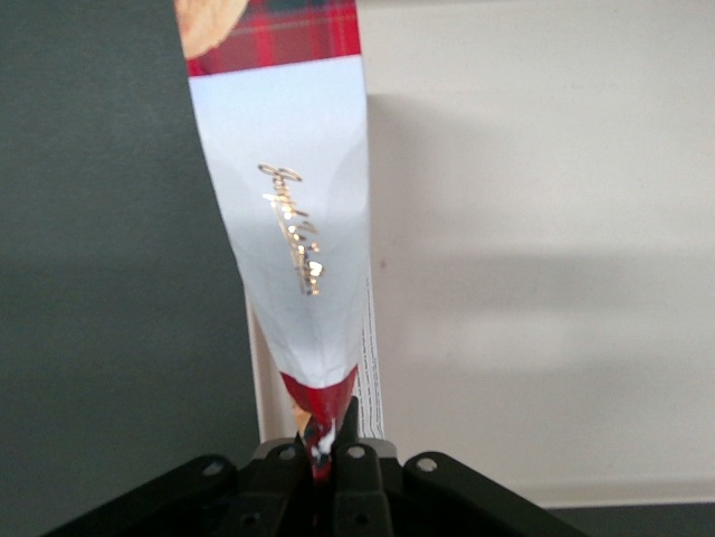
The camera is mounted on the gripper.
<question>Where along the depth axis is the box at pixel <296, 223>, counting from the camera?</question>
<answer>Around 0.104 m</answer>
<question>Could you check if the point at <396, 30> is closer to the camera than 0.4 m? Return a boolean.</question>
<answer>True</answer>
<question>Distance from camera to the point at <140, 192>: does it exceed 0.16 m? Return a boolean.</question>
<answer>True</answer>
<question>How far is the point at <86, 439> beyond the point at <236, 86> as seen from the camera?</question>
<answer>Around 0.146 m</answer>
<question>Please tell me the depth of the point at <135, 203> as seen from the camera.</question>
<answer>Around 0.220 m</answer>
